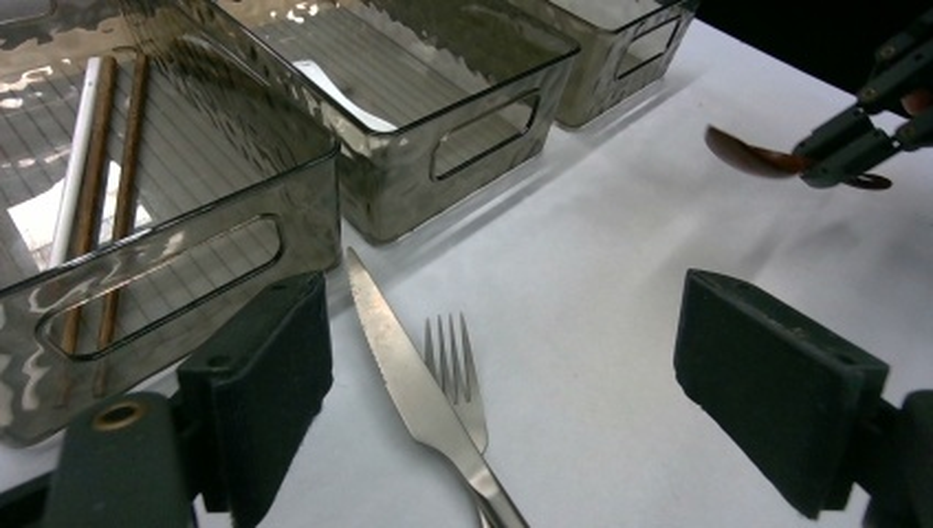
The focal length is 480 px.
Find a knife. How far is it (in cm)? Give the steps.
Position in the image: (432, 423)
Edge pixels: (398, 410), (437, 386)
Apparent size = √((437 − 398)² + (410 − 386)²) = 46 px
True size ≈ 1.9 cm
Depth = focal length × true size ÷ apparent size = 480 × 1.9 ÷ 46 = 19.8 cm
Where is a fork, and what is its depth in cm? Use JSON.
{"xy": [460, 383], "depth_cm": 22.1}
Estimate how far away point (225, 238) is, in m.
0.25
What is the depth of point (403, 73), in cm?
36.8
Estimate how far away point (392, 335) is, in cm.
21.2
